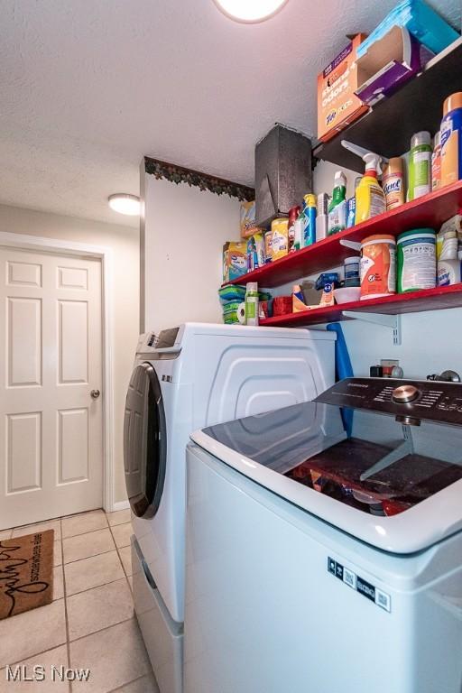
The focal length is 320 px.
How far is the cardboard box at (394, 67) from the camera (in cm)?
100.3
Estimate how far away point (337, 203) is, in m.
1.322
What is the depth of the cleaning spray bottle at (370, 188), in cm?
114.4
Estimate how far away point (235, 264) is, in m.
2.016
